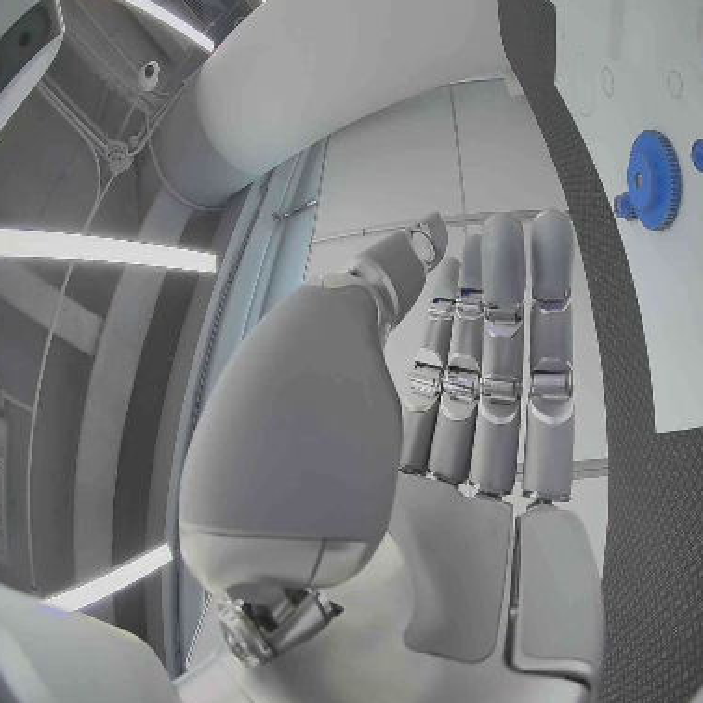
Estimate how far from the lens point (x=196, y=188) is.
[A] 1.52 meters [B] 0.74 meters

A

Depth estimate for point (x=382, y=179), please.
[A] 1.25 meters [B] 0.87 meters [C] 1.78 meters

A

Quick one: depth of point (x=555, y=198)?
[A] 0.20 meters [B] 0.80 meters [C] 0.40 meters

B

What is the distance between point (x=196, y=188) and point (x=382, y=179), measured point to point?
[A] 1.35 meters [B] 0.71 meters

A

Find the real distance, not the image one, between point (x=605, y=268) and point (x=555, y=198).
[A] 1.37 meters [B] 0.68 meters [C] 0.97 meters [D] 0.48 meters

C

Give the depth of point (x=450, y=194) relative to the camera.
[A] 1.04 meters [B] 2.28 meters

A

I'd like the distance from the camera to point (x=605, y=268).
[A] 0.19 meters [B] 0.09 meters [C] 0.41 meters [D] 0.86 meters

A

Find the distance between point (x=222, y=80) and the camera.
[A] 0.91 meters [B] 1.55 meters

A

